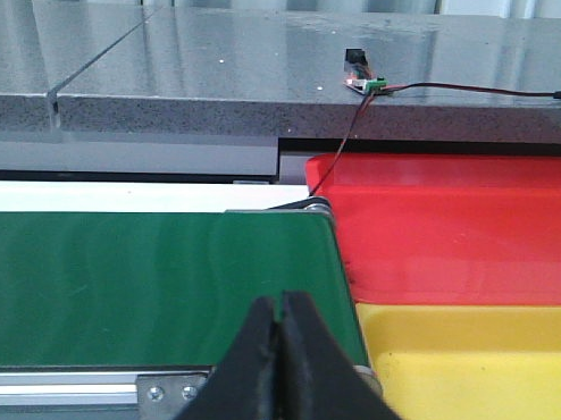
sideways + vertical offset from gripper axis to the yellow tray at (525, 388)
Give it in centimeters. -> 14.8 centimeters to the right, 16.6 centimeters down
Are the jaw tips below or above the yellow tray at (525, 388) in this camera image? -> above
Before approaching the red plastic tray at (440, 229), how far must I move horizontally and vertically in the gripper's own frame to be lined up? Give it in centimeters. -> 14.7 centimeters to the right, 15.1 centimeters down
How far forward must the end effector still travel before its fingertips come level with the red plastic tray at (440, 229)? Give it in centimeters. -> 37.7 centimeters
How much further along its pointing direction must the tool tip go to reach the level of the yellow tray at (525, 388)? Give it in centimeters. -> 18.2 centimeters
